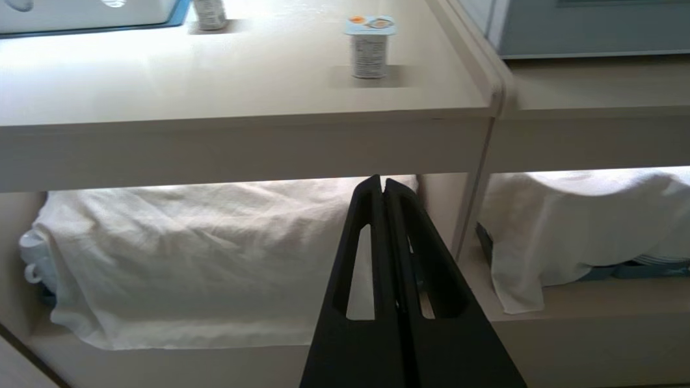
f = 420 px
Find the real distance, not the image one, between the spot at 465,155 and the spot at 49,387.
Options: 4.654 metres | 1.660 metres | 2.780 metres | 0.992 metres
0.992 metres
Find the real distance, not the image one, between the spot at 140,94 and the spot at 685,216.
Options: 0.495 metres | 0.260 metres | 0.137 metres | 0.943 metres
0.943 metres
Find the real distance, not the image one, between the spot at 607,181 and the spot at 121,211.
Options: 0.923 metres | 1.728 metres | 0.263 metres | 0.493 metres
0.923 metres
How far from the camera would you say the spot at 648,110 is?
Options: 0.506 metres | 4.292 metres | 1.031 metres | 2.104 metres
0.506 metres
